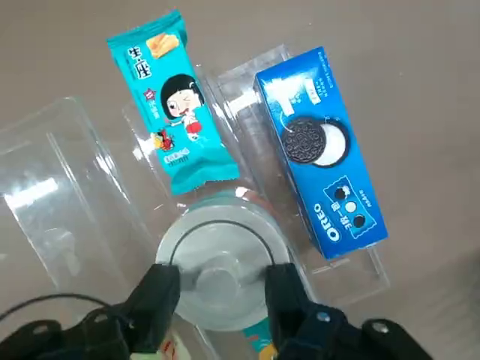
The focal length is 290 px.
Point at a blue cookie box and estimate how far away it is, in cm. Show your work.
Location: (309, 93)
Edge pixels: (287, 60), (355, 249)
Apparent span = √((355 − 287)² + (249 − 60)²) = 201 px
Physical span ≈ 17.3 cm
Depth = focal length × physical span / apparent span = 290 × 17.3 / 201 = 25.0 cm
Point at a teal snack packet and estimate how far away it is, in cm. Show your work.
Location: (148, 54)
Edge pixels: (143, 25), (205, 181)
Apparent span = √((205 − 143)² + (181 − 25)²) = 168 px
Physical span ≈ 11.8 cm
Depth = focal length × physical span / apparent span = 290 × 11.8 / 168 = 20.4 cm
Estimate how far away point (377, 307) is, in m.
0.36
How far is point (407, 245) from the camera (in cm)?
34.6
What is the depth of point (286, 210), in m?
0.34
